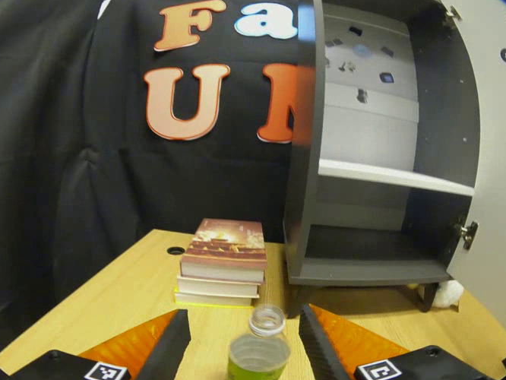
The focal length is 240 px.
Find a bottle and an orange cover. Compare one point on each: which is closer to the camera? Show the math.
Bottle: pixel (258, 348), depth ≈ 20.5 cm
Orange cover: pixel (228, 239), depth ≈ 59.1 cm
Depths: 20.5 < 59.1
Closer to the camera: bottle
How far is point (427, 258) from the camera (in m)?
0.464
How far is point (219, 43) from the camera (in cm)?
72.9
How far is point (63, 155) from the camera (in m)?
0.719
